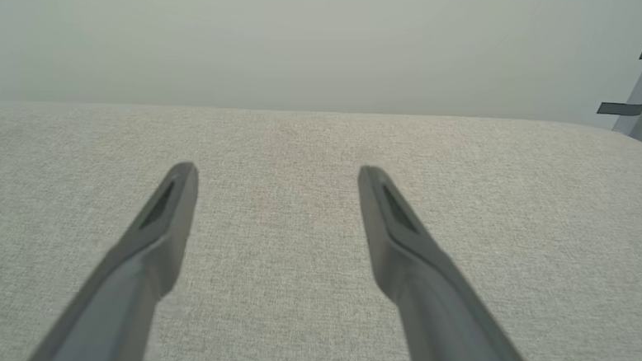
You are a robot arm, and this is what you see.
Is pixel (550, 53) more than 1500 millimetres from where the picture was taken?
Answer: No
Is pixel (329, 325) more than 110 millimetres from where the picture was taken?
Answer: Yes
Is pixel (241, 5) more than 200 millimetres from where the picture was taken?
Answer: Yes
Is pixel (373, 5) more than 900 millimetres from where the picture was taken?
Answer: No
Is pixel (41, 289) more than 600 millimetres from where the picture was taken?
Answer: No
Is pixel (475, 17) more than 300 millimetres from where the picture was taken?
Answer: Yes
